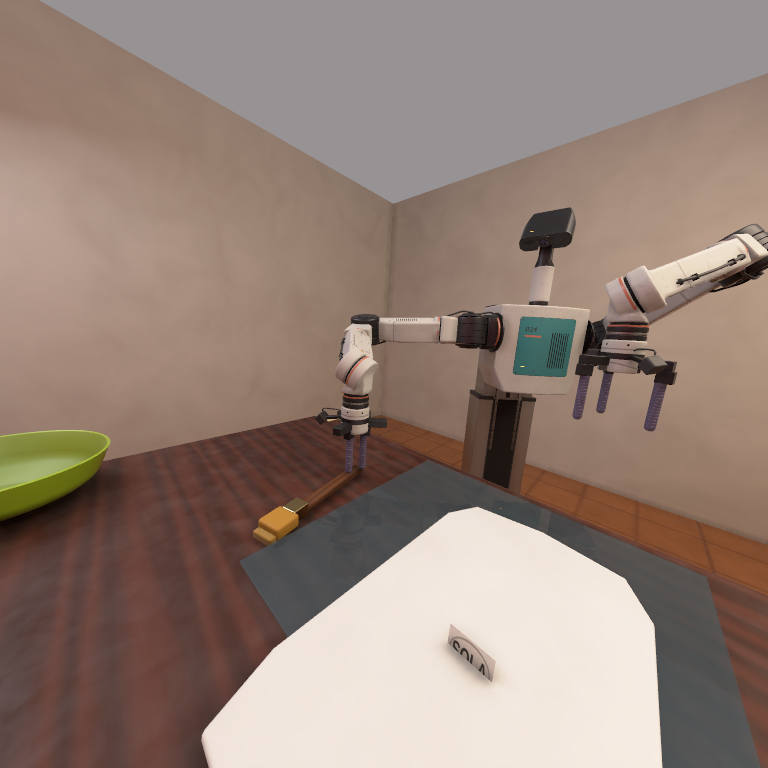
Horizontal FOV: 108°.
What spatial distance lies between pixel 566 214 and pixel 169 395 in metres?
2.477

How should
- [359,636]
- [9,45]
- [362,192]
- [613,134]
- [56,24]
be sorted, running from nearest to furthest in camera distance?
[359,636], [9,45], [56,24], [613,134], [362,192]

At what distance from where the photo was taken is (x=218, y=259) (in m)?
2.061

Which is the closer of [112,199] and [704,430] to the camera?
[112,199]

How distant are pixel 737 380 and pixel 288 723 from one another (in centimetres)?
264.4

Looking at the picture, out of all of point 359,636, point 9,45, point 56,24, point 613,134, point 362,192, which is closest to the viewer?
point 359,636

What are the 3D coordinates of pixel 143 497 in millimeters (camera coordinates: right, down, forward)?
(-502, 237, 573)

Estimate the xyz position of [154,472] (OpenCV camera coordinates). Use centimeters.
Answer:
(-55.8, 21.5, 66.8)

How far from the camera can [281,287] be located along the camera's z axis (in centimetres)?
244.5

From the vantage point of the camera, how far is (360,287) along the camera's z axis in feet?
10.177

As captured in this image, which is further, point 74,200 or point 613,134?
point 613,134

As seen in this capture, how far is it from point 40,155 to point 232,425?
185.0 centimetres

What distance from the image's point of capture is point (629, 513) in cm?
186.7

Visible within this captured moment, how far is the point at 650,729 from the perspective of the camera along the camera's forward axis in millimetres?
249

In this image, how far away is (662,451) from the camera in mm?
1905

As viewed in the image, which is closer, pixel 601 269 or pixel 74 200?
pixel 74 200

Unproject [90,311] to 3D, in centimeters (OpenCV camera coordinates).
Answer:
(-174.4, -43.1, 163.3)

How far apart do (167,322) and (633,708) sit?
2503 mm

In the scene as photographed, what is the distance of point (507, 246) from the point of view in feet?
8.028

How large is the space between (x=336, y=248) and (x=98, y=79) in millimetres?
1704

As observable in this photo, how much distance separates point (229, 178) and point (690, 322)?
10.847ft

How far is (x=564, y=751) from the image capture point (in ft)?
0.754

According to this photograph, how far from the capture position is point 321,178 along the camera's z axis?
8.349 feet
